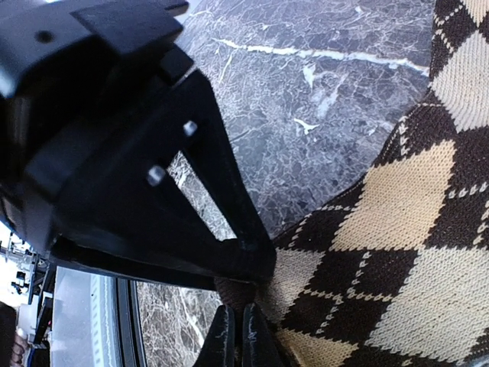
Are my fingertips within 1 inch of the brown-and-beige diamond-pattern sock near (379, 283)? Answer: No.
